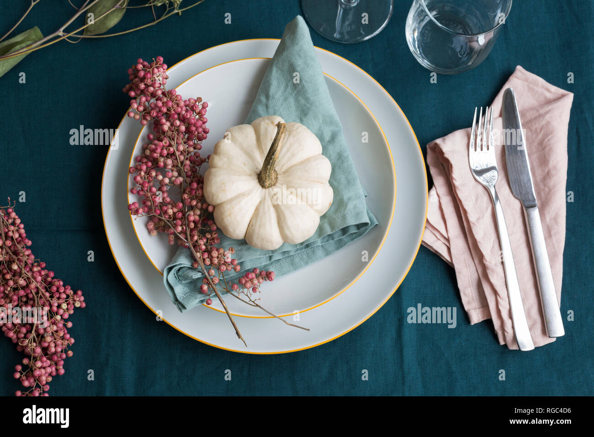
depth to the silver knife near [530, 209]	52.9 cm.
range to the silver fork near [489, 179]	53.2 cm.
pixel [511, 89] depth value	54.1 cm.
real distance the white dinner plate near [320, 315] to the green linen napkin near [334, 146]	14.0 cm.
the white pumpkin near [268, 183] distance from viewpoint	45.8 cm.
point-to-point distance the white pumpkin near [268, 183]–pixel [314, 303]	10.8 cm.
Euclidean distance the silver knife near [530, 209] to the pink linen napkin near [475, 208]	4.8 cm.
